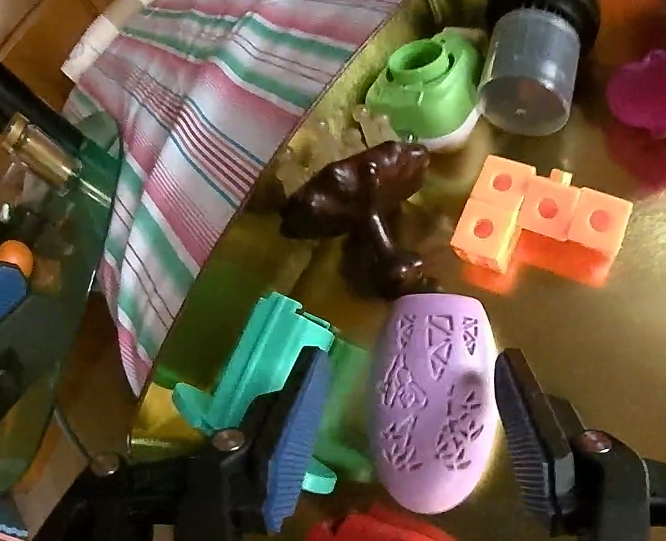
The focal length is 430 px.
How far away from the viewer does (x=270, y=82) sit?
30.4cm

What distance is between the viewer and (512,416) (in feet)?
0.307

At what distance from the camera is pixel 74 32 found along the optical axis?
2.093 ft

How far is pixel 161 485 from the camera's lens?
0.073 meters

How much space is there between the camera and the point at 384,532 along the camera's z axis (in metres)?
0.129

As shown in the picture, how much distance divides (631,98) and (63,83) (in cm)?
89.9

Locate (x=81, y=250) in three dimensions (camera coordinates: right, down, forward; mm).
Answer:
(-227, -14, 340)

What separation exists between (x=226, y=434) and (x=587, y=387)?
0.124m

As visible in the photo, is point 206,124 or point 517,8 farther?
point 206,124

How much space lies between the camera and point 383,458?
12.8 cm

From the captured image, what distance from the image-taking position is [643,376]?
0.124m

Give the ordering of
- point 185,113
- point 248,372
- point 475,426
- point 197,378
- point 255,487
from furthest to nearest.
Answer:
point 185,113 > point 197,378 > point 248,372 > point 475,426 > point 255,487

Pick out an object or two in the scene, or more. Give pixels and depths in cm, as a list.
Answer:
- lilac patterned egg (434, 399): 12.6 cm
- grey cylinder (532, 76): 14.6 cm
- teal spool (265, 371): 14.6 cm
- green cap (427, 90): 16.7 cm

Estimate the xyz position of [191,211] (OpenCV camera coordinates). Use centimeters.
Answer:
(-9.5, -3.8, 27.5)

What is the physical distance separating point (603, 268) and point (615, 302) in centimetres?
1.5

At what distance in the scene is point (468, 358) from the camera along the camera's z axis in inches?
5.06

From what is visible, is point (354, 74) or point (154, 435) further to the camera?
point (354, 74)

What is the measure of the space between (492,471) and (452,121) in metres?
0.142
